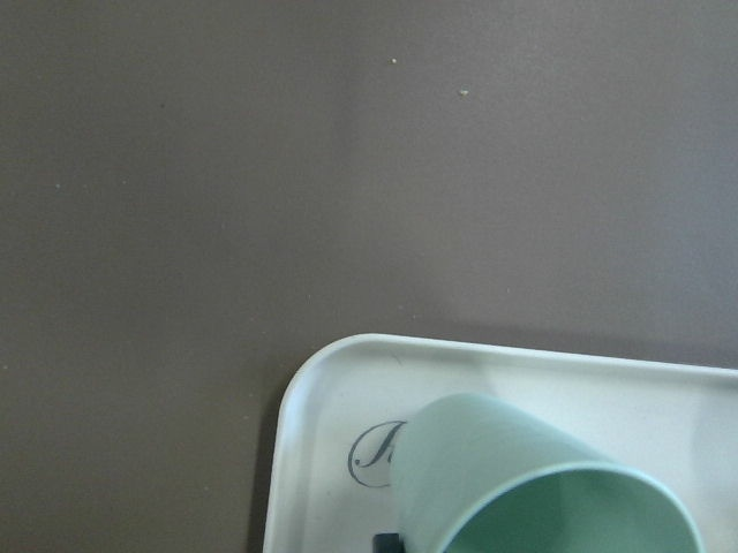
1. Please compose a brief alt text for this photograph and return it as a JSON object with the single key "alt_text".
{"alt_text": "A pale green cup seen from above over a white tray with rounded corners, on a dark brownish-grey surface."}
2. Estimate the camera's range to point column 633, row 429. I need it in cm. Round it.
23 cm
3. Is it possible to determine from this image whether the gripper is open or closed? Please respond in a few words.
No, it cannot be clearly determined.
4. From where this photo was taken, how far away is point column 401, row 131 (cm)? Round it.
22 cm
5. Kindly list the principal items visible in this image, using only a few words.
Pale green cup, white tray, brownish-grey surface
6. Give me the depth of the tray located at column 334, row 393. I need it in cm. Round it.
21 cm
